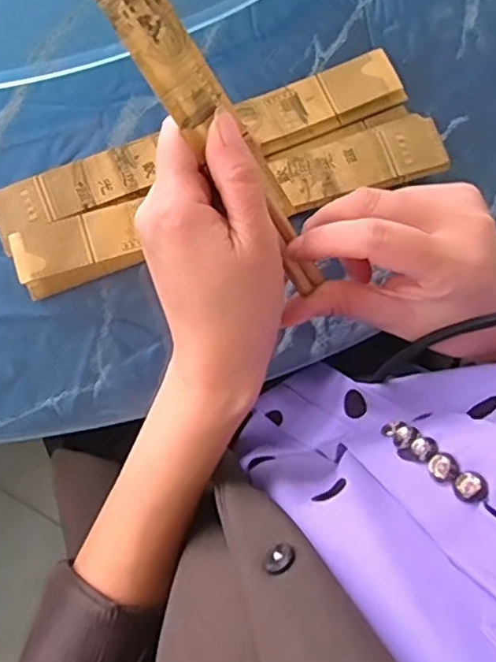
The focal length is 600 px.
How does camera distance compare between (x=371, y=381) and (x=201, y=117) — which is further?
(x=371, y=381)

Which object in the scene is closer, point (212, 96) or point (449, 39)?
point (212, 96)

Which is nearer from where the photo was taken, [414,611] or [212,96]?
[414,611]

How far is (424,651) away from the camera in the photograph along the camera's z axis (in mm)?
205

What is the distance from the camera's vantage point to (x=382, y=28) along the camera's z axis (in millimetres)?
395

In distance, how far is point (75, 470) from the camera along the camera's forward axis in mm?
571

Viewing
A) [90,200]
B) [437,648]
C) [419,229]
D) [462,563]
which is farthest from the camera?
[90,200]

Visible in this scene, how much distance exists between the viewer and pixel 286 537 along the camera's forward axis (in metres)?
0.248

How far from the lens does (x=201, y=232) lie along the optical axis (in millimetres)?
250

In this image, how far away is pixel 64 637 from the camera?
312mm

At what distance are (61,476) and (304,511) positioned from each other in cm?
36.3

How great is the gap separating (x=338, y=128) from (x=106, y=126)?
14.9cm

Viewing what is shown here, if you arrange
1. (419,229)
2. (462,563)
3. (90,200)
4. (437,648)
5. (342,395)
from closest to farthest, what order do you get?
1. (437,648)
2. (462,563)
3. (419,229)
4. (90,200)
5. (342,395)

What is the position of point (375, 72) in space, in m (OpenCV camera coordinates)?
(0.080, -0.167, 0.376)

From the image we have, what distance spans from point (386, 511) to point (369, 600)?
45 millimetres

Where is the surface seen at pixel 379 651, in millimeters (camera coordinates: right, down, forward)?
(36, 92, 204)

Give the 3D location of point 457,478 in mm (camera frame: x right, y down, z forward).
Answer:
(79, 54, 262)

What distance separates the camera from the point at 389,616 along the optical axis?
217 mm

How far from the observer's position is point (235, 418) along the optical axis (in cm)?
28.9

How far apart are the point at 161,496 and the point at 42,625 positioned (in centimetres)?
9.4

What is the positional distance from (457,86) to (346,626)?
33.7 cm

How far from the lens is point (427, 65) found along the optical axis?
15.67 inches

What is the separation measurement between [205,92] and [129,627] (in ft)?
0.833
